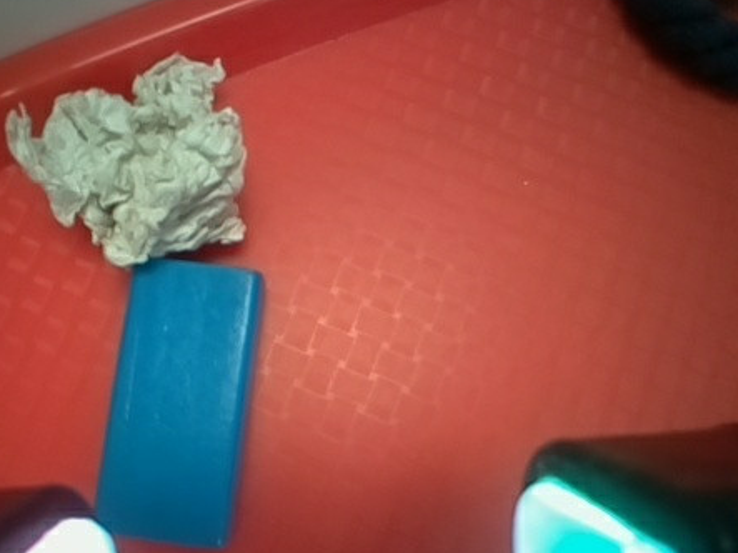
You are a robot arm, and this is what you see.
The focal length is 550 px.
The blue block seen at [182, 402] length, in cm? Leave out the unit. 6.1
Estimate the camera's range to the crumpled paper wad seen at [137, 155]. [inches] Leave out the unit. 4.5
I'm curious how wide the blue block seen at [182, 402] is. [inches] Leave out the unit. 1.2
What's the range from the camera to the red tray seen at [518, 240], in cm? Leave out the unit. 14.0
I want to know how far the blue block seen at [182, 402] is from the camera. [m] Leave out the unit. 0.119
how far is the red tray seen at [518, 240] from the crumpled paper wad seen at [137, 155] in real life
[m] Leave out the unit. 0.094
